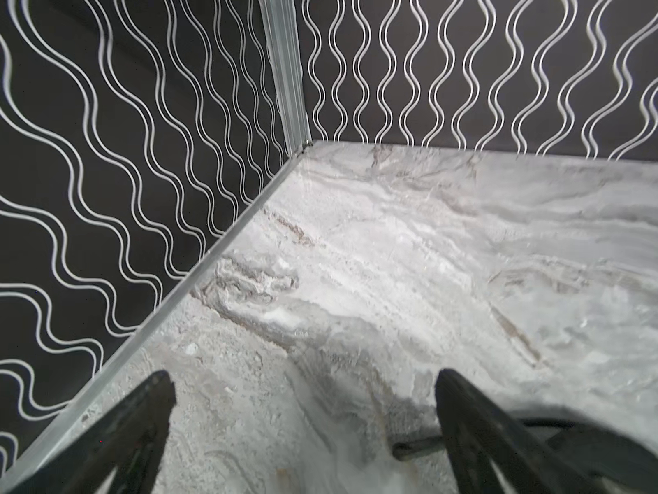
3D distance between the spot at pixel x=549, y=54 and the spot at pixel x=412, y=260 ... 0.329 metres
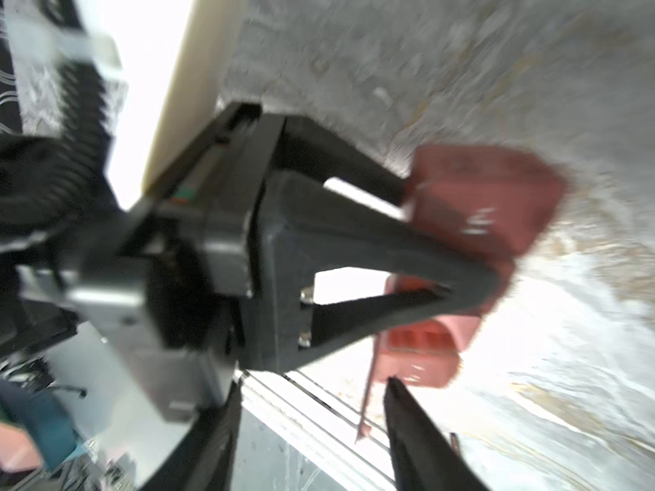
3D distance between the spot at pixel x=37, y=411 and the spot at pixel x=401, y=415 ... 0.873 metres
